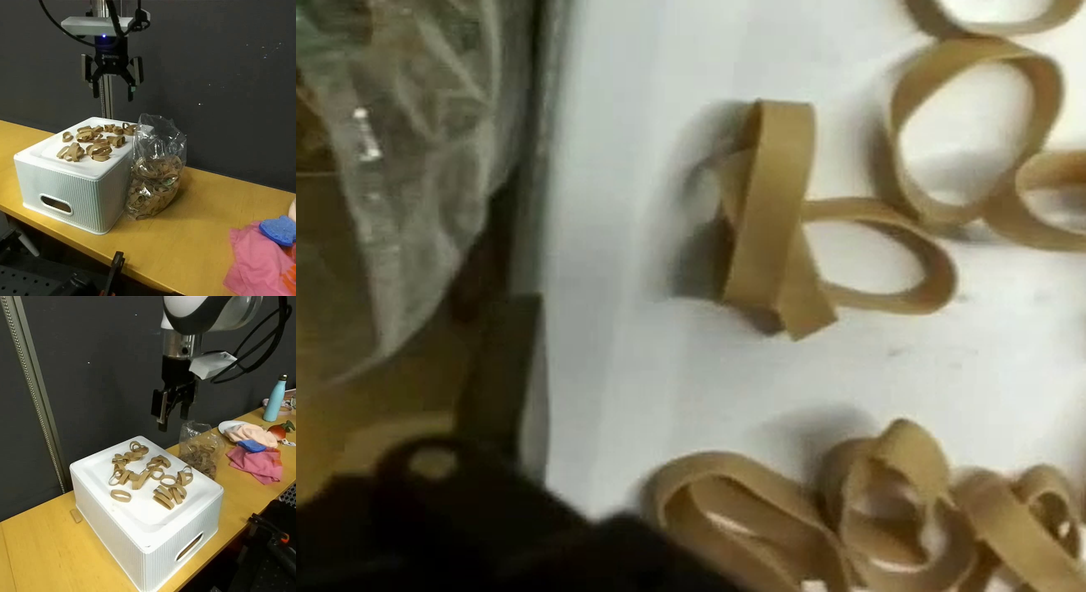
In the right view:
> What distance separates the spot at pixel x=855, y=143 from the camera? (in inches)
about 11.7 inches
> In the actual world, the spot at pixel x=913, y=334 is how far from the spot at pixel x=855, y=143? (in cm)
about 5.4 centimeters
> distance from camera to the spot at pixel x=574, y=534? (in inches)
about 4.0 inches
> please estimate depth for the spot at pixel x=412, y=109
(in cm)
about 21.9 centimeters
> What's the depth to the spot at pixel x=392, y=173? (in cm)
about 21.0 centimeters
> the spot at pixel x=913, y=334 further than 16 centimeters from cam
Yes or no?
yes
